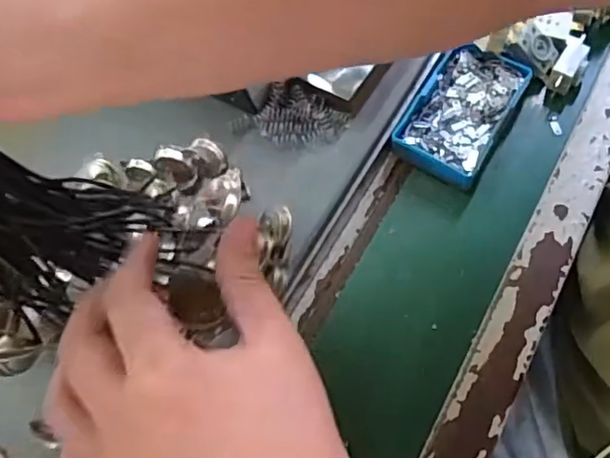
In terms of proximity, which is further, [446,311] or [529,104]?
[529,104]

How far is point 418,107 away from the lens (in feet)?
1.448

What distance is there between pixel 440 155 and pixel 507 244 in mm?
86

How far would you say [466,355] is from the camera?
39.0cm

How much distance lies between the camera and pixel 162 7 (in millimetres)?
207

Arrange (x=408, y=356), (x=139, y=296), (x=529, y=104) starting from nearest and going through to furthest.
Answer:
1. (x=139, y=296)
2. (x=408, y=356)
3. (x=529, y=104)

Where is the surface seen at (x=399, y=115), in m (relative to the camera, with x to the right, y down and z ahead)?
(0.073, -0.088, 0.431)

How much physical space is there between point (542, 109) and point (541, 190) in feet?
0.238

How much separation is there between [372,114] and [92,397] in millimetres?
275

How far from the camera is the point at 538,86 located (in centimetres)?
44.8

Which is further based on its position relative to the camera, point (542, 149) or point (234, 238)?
point (542, 149)

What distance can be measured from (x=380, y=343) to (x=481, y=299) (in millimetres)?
79

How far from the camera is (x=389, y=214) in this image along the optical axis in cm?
43.3

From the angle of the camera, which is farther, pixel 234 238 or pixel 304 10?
pixel 234 238

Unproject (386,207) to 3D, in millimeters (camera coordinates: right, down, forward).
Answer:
(64, -17, 439)

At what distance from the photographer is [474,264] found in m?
0.412

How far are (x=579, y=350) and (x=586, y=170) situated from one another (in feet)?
0.449

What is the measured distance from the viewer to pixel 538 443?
18.62 inches

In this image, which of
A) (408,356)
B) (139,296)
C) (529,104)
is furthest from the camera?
(529,104)

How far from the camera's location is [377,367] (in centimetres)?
39.6

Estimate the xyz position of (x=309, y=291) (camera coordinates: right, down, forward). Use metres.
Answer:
(0.006, 0.044, 0.429)

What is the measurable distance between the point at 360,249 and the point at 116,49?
0.846 ft

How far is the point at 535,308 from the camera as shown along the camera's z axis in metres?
0.387
